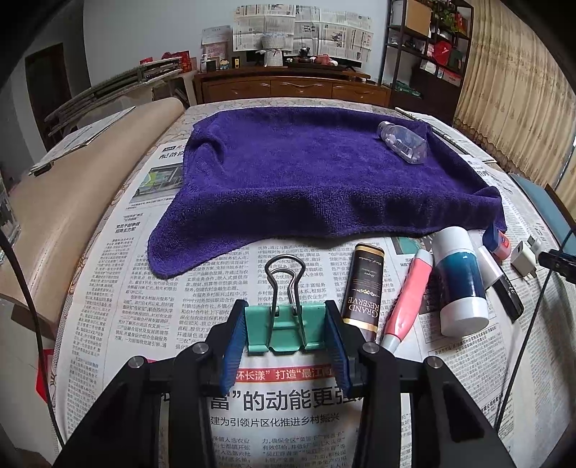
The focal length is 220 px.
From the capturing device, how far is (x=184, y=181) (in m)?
0.153

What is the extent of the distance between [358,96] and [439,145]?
1984 millimetres

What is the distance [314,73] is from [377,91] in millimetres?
647

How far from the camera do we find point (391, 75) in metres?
1.665

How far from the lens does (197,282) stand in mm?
139

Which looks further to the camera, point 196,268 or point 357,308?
point 196,268

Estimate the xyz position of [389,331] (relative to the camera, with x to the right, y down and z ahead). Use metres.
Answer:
(0.060, 0.046, 0.111)

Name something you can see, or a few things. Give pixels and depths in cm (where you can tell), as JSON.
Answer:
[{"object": "green clip", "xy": [285, 329], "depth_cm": 11.0}, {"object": "table", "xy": [202, 108], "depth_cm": 40.7}, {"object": "purple towel", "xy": [324, 180]}]

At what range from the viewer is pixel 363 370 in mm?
66

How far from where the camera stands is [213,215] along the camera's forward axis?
0.463ft

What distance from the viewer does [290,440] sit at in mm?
82

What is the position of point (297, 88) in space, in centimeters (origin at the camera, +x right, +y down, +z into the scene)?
(11.5, -145.8, 159.9)

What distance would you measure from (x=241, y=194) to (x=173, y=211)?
1.95 inches

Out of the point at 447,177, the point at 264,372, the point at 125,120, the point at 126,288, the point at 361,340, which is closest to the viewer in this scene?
the point at 361,340

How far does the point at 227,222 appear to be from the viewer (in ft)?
0.482

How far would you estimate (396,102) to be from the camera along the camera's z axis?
1720mm

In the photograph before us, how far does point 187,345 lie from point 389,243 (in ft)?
0.531

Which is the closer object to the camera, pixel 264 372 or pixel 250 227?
pixel 264 372
